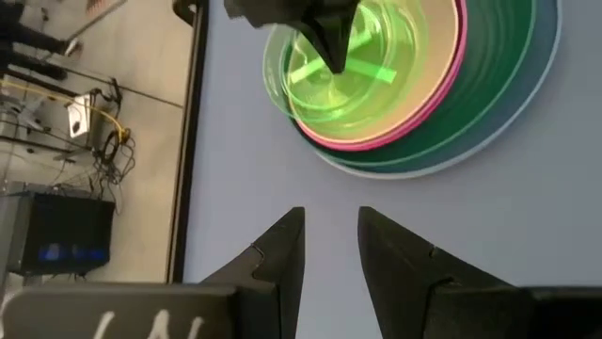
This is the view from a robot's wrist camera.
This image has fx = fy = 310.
> depth from camera for the spot at (332, 19)
263 mm
> How much extra distance from the camera does the spot at (89, 265) have compared with the spot at (293, 269)?
1977 mm
> What's the range from the camera to the spot at (145, 44)?
2603 mm
> Checking: how far is the spot at (257, 183) from my camera right now?
409 mm
